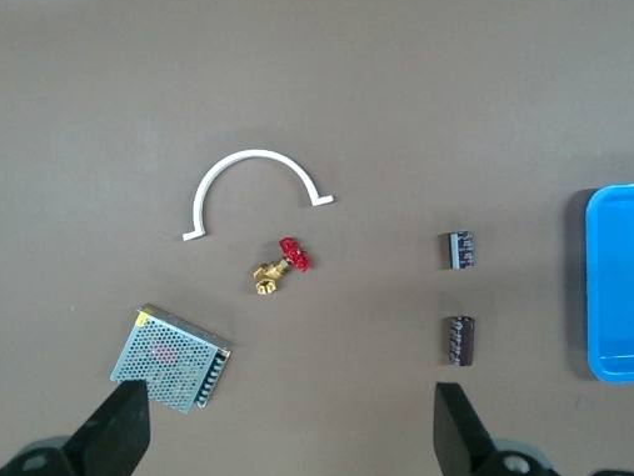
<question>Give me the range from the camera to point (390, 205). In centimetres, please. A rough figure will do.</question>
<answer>65 cm</answer>
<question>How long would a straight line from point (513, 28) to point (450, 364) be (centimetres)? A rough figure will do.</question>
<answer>46 cm</answer>
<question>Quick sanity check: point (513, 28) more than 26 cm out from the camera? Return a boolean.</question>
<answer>true</answer>
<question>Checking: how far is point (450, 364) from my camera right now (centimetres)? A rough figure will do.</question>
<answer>67 cm</answer>
